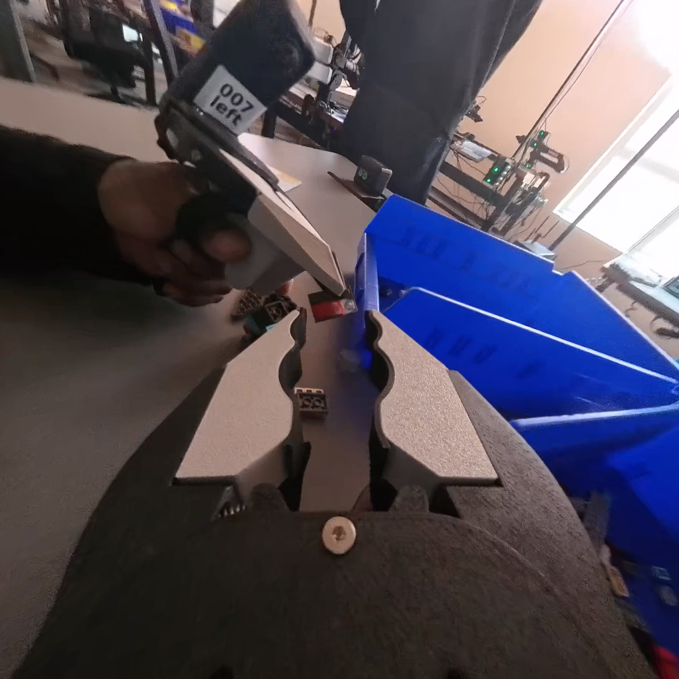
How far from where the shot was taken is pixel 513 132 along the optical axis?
307.5cm

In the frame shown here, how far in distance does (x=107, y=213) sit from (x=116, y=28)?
3.611 meters

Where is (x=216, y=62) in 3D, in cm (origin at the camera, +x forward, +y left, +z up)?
(17.0, 7.4, 16.6)

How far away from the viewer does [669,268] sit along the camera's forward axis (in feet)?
8.835

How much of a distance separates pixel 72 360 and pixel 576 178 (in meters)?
4.160

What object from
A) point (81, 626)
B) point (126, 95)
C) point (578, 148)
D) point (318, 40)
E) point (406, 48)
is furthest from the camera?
point (578, 148)

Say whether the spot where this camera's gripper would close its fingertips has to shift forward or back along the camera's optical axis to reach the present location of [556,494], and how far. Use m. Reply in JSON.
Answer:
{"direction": "back", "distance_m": 0.091}

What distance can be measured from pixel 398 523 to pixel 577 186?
4151 millimetres

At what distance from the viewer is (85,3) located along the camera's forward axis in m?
2.145

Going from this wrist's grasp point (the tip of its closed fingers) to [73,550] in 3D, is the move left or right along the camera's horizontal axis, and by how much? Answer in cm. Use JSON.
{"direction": "left", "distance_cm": 11.7}

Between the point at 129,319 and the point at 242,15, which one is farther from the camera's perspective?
the point at 129,319

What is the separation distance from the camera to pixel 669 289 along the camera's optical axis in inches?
71.98

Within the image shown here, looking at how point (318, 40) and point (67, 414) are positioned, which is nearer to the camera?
point (67, 414)

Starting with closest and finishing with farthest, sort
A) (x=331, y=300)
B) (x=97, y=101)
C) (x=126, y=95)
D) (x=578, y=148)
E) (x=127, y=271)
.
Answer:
(x=331, y=300), (x=127, y=271), (x=97, y=101), (x=126, y=95), (x=578, y=148)

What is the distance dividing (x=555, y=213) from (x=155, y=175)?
4.045 metres

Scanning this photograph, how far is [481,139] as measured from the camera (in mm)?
3244

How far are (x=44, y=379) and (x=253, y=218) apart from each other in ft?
0.519

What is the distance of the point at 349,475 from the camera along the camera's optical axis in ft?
0.638

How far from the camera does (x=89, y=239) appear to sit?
0.195 metres

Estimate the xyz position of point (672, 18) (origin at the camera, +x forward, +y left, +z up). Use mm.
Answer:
(2286, -2674, 2572)

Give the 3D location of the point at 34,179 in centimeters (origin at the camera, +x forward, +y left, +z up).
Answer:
(17.8, 19.1, 10.0)

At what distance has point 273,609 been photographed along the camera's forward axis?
4.2 cm

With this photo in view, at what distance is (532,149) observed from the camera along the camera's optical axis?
2.481 m

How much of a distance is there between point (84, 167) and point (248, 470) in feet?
0.763

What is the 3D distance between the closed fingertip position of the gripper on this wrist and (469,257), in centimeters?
30.7

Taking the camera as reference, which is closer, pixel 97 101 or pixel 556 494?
pixel 556 494

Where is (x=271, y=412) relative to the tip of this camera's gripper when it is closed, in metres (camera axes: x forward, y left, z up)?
(-0.074, 0.017, -0.035)
